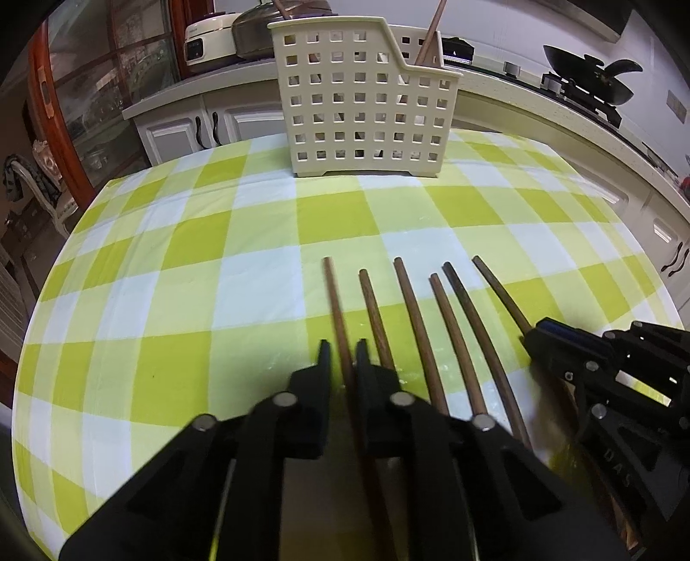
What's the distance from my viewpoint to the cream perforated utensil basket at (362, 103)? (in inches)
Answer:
Estimated at 6.9 inches.
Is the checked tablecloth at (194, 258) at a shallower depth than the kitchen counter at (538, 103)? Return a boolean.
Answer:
true
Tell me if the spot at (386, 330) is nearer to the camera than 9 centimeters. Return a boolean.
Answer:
false
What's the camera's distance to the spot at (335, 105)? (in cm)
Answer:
17.8 centimeters from the camera.
